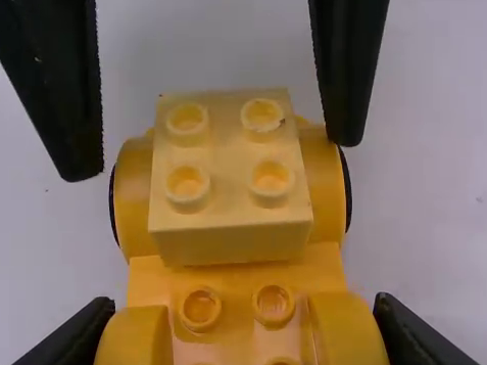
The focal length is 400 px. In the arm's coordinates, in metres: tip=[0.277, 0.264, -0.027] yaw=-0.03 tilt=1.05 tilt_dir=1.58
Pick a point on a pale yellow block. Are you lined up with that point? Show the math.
Pale yellow block: pixel (230, 162)
Spot straight below the gripper: (242, 319)
Gap right in the picture ≈ 0.000 m
Gap up in the picture ≈ 0.025 m
Picture right, in the arm's axes = (cos(yaw), sin(yaw)) = (cos(-0.03), sin(-0.03)) = (1.000, -0.030)
Picture up, in the arm's axes = (-sin(yaw), cos(yaw)) = (0.030, 1.000)
Move = gap right × picture right + gap up × picture up = 0.000 × (1.000, -0.030) + 0.025 × (0.030, 1.000) = (0.001, 0.025) m
Target = tip + move = (0.277, 0.264) + (0.001, 0.025) = (0.278, 0.289) m
Length of the move = √(0.001² + 0.025²) = 0.025 m
Lined up (within 0.02 m)? 0.025 ≥ 0.02, so no
